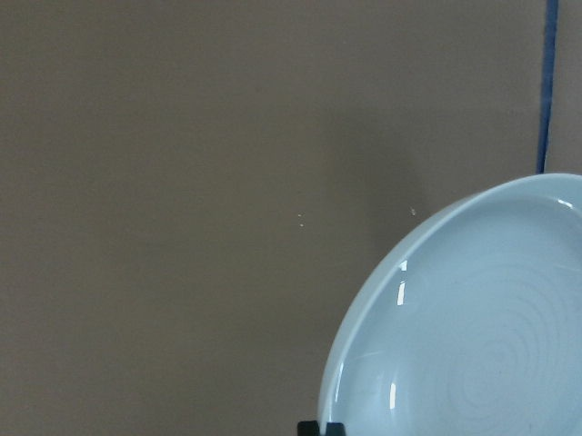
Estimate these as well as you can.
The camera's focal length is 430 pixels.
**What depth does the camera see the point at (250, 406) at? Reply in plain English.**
Close to 10.1 inches.

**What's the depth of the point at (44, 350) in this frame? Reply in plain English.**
Around 8.7 inches.

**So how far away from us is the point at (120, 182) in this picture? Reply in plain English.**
I'd say 8.6 inches.

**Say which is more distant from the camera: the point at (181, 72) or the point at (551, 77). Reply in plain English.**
The point at (551, 77) sits farther back.

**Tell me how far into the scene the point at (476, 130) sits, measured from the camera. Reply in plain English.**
It's roughly 10.8 inches from the lens.

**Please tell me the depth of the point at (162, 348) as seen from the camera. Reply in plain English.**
Approximately 9.3 inches.

